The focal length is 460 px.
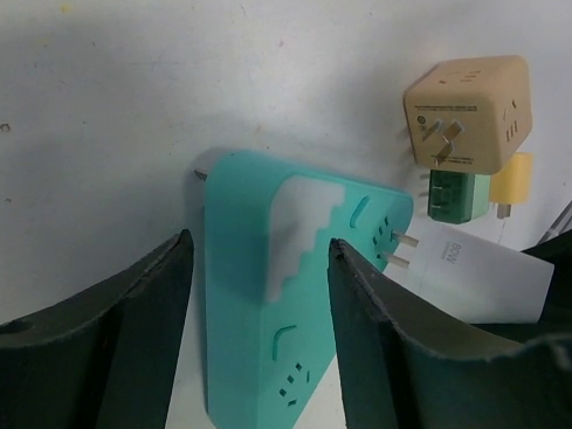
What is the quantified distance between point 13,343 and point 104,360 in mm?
18

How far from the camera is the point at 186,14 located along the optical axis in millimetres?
174

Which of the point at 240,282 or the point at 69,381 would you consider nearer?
the point at 69,381

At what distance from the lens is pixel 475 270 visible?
0.653 ft

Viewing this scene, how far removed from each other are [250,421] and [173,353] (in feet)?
0.273

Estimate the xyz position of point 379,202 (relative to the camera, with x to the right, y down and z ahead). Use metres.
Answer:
(0.045, -0.006, 0.221)

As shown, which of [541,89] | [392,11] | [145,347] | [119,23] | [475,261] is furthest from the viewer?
[541,89]

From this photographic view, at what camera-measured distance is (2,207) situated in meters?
0.142

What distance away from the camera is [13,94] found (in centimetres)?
13.8

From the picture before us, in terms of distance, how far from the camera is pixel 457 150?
0.918 ft

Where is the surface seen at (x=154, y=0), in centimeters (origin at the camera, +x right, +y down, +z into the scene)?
(-4.9, -7.9, 16.4)

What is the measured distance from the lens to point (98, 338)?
73 millimetres

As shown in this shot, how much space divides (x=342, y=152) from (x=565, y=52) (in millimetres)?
396

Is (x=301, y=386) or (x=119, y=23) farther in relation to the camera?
(x=301, y=386)

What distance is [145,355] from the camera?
9.9 centimetres

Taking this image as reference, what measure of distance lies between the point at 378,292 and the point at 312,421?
0.684 ft

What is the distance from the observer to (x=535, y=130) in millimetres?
466

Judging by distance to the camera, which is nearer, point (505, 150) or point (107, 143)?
point (107, 143)

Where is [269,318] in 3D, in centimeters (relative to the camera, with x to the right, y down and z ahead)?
(-0.6, 3.9, 17.5)

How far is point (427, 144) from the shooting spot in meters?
0.292

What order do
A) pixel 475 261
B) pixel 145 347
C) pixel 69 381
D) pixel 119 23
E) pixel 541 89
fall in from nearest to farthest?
pixel 69 381 < pixel 145 347 < pixel 119 23 < pixel 475 261 < pixel 541 89

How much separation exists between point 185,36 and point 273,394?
151mm

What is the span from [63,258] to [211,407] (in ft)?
0.320
